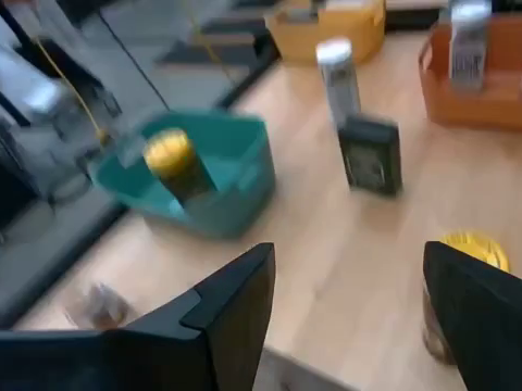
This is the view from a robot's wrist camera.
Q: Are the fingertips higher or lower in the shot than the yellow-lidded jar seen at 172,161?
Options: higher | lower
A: lower
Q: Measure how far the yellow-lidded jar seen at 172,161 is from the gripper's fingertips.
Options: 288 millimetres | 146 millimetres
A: 288 millimetres
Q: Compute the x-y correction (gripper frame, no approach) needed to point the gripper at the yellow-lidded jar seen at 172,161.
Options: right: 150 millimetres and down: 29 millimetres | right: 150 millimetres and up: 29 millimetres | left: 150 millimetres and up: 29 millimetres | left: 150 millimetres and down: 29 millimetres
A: left: 150 millimetres and down: 29 millimetres
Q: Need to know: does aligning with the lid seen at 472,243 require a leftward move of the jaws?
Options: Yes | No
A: No
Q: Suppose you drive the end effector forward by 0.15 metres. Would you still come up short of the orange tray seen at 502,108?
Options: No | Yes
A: Yes
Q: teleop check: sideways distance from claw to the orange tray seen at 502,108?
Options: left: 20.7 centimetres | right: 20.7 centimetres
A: right: 20.7 centimetres
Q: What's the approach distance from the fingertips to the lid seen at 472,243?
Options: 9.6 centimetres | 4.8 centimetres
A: 9.6 centimetres
